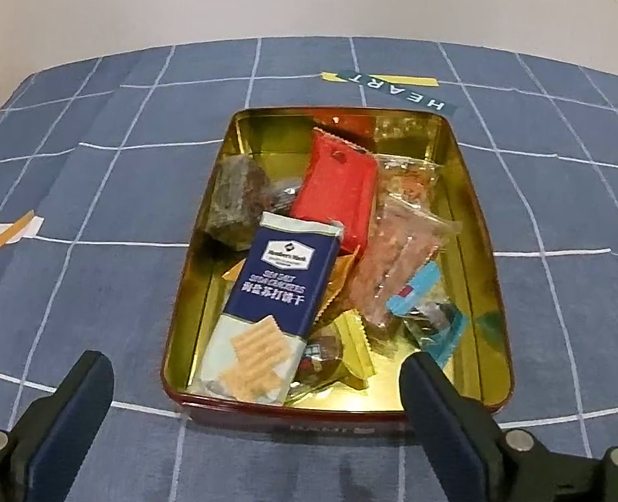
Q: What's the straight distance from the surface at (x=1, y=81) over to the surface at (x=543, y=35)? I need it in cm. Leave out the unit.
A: 91
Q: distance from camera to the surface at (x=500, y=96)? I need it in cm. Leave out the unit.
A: 42
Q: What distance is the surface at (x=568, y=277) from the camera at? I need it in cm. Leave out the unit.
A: 27
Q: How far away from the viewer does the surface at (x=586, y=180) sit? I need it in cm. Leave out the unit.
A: 34
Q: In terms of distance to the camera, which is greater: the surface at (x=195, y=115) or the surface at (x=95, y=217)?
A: surface at (x=195, y=115)
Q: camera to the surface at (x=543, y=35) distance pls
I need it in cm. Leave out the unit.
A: 47
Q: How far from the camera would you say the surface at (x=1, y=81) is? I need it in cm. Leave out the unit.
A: 54
